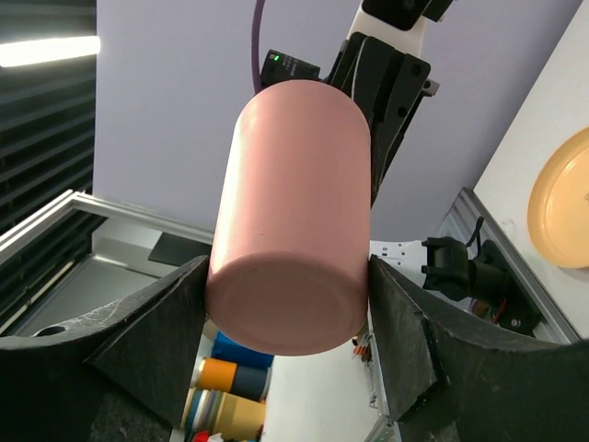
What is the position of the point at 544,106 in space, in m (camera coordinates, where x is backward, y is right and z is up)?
(-0.633, 0.429, 0.200)

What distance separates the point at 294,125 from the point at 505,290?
555mm

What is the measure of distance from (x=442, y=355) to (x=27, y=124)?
3012 millimetres

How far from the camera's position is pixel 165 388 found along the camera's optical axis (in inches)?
3.86

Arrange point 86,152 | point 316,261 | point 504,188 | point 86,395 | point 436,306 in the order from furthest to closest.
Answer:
1. point 86,152
2. point 504,188
3. point 316,261
4. point 436,306
5. point 86,395

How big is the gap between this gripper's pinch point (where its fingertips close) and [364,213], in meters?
0.039

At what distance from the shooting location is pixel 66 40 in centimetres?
243.0

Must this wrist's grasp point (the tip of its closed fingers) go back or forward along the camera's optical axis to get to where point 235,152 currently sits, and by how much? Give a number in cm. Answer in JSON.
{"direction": "forward", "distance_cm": 2.4}

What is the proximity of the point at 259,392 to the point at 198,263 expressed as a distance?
2832mm

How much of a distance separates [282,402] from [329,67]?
238.8 cm

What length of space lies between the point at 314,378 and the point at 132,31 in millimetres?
2569

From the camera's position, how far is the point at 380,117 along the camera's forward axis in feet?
0.797

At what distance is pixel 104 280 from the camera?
3.405 m

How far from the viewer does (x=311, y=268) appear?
12.2 centimetres

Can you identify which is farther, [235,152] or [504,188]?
[504,188]

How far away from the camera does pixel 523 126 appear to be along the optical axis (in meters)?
0.680

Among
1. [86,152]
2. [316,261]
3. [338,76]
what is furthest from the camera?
[86,152]

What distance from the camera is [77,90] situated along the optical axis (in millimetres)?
2769

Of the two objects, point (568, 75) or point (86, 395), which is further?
point (568, 75)

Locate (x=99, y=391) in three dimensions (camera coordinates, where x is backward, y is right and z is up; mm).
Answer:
(-67, -38, -32)

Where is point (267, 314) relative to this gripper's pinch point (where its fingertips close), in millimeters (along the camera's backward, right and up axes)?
(13, -8, -17)

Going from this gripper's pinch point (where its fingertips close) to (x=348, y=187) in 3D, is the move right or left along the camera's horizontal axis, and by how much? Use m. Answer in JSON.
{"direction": "right", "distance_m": 0.025}

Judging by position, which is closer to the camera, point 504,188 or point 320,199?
point 320,199

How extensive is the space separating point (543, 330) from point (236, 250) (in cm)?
54.2

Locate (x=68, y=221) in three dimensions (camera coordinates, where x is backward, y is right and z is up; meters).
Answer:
(-3.081, -2.005, -0.019)

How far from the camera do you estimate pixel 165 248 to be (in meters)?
1.065

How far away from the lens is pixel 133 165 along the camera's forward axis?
894 mm
